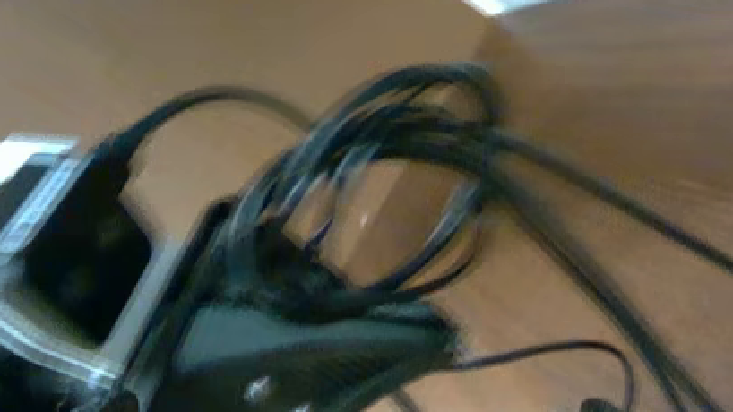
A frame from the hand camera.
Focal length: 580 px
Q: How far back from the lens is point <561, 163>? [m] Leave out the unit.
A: 0.581
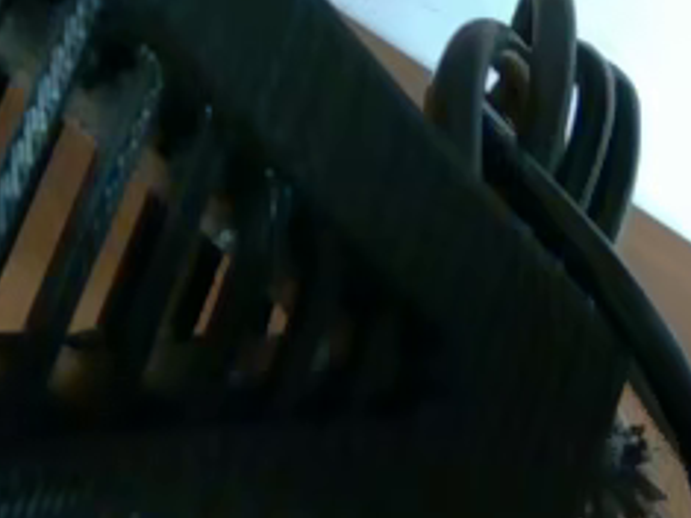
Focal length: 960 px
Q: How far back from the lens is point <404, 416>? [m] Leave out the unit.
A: 0.064
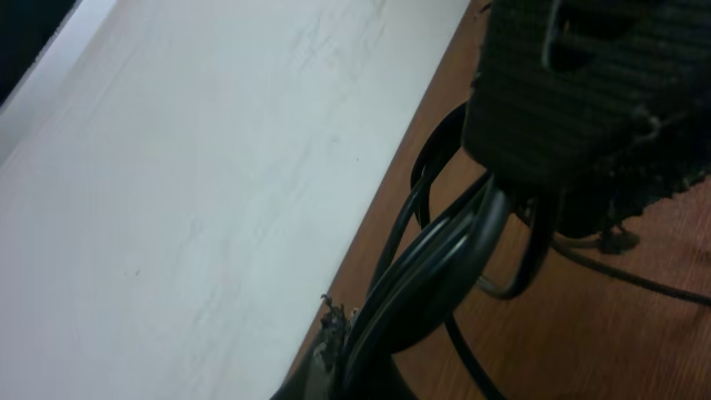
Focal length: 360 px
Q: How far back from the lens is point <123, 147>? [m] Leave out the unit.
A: 0.346
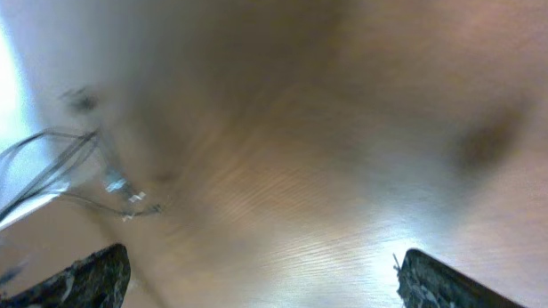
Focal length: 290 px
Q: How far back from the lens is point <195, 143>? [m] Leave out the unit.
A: 0.206
